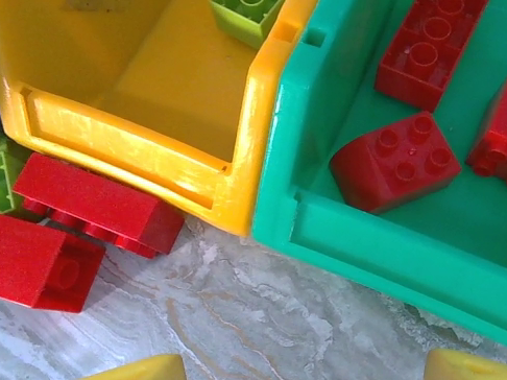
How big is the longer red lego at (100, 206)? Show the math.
Actual span ≈ 7.0 cm
Endpoints: (21, 175), (176, 237)
Span in pixels = sqrt((176 - 21)^2 + (237 - 175)^2) = 167 px
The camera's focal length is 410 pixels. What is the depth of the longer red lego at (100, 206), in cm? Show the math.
Depth = focal length * actual span / span in pixels = 410 * 7.0 / 167 = 17.2 cm
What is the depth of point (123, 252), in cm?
19.4
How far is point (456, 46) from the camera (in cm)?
18.6
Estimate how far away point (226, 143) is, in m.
0.20
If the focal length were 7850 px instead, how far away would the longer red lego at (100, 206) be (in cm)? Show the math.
Depth = focal length * actual span / span in pixels = 7850 * 7.0 / 167 = 329.0 cm
